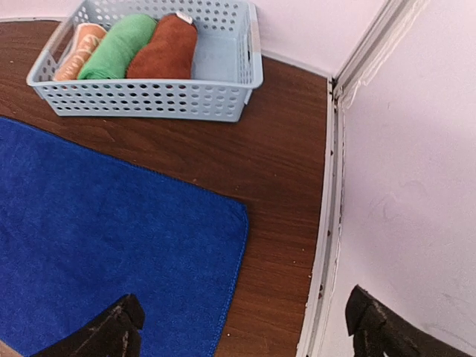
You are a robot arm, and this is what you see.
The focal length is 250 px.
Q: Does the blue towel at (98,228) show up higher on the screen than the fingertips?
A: Yep.
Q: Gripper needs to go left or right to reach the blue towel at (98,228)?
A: left
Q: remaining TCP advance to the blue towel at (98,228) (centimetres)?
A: 14.4
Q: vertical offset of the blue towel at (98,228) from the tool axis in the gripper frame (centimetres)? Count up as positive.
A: -6.8
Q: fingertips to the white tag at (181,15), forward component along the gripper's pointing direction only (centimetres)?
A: 31.7
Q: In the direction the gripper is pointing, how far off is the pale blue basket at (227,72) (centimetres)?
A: 34.2
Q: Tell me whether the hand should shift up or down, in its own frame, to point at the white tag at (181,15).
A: up
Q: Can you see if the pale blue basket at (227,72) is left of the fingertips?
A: Yep.
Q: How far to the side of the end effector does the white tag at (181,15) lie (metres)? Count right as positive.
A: -0.092
